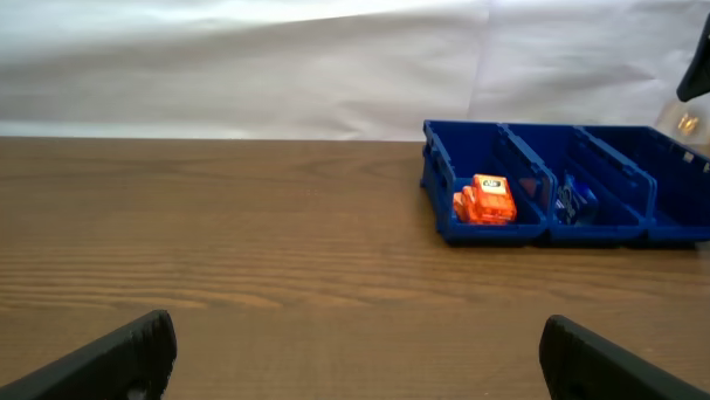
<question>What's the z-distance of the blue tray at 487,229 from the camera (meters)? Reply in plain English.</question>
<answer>From the lens, the blue tray at 487,229 is about 0.374 m away.</answer>
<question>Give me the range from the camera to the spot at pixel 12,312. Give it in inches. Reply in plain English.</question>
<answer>The distance between the lens and the spot at pixel 12,312 is 12.0 in.</answer>
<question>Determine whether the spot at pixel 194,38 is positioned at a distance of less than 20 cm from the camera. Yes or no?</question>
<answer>no</answer>
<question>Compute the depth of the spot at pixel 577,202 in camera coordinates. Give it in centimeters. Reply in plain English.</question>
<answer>The camera sees the spot at pixel 577,202 at a depth of 42.2 cm.</answer>
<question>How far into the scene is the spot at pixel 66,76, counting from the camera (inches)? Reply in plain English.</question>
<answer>The spot at pixel 66,76 sits 21.9 in from the camera.</answer>
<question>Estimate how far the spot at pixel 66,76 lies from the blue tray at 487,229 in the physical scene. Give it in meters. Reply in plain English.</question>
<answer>Between the blue tray at 487,229 and the spot at pixel 66,76, the distance is 0.631 m.</answer>
